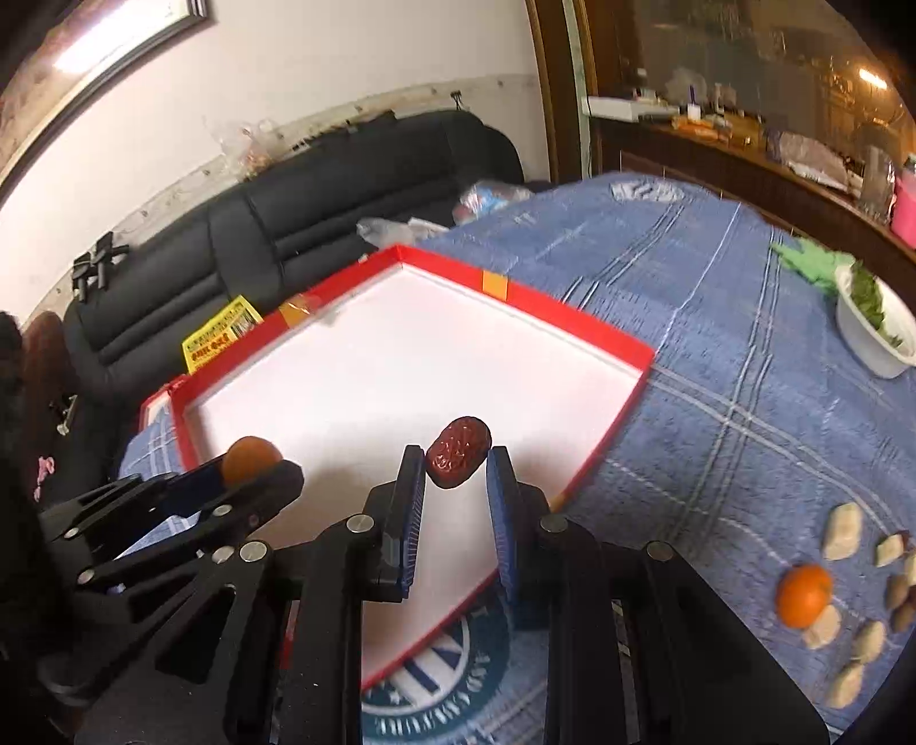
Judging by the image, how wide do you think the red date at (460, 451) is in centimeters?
1.8
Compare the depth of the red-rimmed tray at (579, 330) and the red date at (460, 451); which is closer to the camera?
red date
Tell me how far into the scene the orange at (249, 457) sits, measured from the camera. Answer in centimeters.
13.8
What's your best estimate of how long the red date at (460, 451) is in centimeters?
2.9
